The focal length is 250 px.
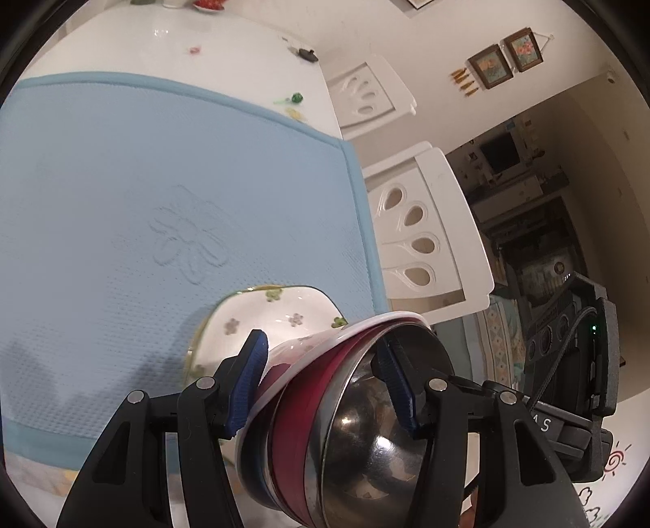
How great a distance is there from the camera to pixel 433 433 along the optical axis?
0.063 m

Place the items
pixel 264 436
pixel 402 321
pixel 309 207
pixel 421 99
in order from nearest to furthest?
pixel 264 436 < pixel 402 321 < pixel 309 207 < pixel 421 99

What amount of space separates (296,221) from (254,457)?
0.940ft

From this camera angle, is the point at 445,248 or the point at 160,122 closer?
the point at 160,122

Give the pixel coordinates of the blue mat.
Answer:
[122,183]

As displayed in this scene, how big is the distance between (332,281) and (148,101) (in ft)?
1.246

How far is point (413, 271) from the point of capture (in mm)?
479

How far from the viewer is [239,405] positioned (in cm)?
7.6

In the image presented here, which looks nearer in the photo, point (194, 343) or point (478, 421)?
point (478, 421)

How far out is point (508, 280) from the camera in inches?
126.31

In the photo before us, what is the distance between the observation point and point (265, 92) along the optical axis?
1.309 ft

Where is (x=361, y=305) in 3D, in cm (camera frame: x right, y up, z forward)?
(5.6, -4.9, 35.7)

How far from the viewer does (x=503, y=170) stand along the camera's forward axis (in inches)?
133.24

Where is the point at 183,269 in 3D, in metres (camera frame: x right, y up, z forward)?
(-0.137, 0.002, 0.220)

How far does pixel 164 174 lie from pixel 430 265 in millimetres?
461

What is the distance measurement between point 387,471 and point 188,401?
5.37 inches

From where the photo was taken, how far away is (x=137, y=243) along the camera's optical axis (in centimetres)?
19.4

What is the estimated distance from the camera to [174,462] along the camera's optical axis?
5.77 inches
